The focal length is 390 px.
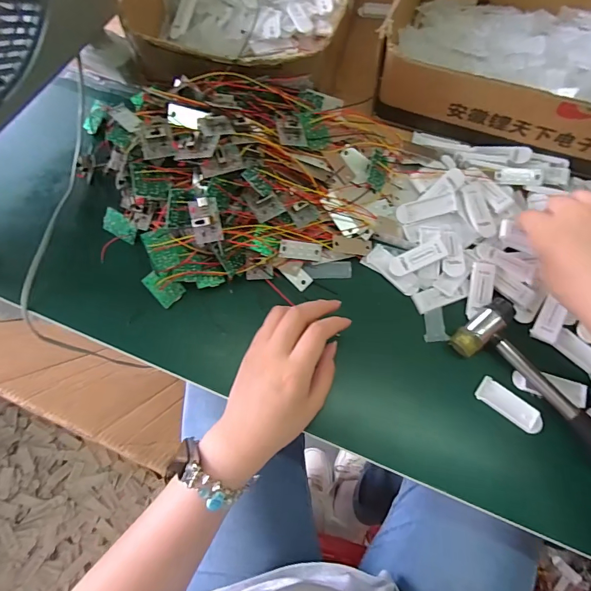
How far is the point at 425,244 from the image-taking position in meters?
0.37

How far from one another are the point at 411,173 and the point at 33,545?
3.225ft

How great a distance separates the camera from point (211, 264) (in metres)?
0.37

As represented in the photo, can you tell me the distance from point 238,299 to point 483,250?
0.24 metres

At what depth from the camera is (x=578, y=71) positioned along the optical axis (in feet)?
1.39

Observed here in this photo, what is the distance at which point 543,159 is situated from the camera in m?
0.39

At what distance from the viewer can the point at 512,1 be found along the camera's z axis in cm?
46.5

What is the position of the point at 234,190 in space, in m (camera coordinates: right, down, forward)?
(-0.054, -0.094, 0.347)

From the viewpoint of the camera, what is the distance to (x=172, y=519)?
0.30 metres

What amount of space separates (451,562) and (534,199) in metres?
0.39

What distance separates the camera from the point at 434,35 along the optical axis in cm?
43.7

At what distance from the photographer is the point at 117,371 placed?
0.73 m

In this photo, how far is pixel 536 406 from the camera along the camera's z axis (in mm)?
337

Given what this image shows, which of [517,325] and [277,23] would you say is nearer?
[517,325]

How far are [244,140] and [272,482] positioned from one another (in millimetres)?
396

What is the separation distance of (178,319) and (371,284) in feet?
0.62

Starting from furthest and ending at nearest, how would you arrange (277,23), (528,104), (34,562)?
(34,562), (277,23), (528,104)

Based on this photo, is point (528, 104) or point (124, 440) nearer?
point (528, 104)

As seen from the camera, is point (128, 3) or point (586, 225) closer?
point (586, 225)

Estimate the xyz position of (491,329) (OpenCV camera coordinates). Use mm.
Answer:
(169, 30, 336)

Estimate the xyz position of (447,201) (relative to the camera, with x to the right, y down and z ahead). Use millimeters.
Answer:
(150, -93, 383)

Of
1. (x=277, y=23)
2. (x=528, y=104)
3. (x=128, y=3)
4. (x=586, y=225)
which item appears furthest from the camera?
(x=277, y=23)

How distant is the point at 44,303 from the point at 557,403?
1.551ft
